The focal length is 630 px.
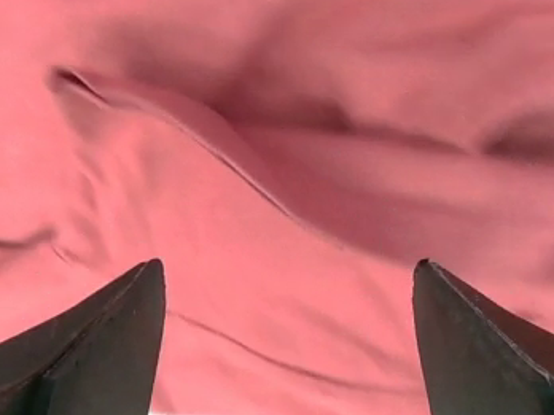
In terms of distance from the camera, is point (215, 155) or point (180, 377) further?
point (180, 377)

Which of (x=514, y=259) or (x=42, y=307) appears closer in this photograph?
(x=514, y=259)

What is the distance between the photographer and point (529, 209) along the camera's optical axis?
0.233 meters

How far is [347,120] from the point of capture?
8.75 inches

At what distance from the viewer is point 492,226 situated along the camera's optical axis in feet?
0.781

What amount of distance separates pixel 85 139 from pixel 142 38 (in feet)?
0.154

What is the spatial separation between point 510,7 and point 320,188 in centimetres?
8.9

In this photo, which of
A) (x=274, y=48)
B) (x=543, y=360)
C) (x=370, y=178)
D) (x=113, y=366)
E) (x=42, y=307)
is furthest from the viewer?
(x=42, y=307)

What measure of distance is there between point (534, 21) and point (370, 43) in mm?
53

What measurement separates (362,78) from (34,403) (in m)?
0.164

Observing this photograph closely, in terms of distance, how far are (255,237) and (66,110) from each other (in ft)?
0.284

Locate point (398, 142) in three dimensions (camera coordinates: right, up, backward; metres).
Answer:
(0.044, 0.024, -0.224)

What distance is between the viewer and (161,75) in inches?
8.69

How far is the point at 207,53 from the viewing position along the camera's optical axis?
21.5 cm

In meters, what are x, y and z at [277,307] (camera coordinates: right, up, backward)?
(0.001, -0.043, -0.271)

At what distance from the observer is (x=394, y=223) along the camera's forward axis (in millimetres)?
241

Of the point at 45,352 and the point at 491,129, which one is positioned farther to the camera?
the point at 491,129

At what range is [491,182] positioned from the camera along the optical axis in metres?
0.229

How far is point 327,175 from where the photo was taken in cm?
23.2

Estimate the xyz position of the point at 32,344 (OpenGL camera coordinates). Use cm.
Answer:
(-3.7, -2.1, -9.5)

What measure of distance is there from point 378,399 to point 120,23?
0.657 ft

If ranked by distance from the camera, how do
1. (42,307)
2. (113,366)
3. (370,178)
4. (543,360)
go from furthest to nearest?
(42,307)
(370,178)
(113,366)
(543,360)

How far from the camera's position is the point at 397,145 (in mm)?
225
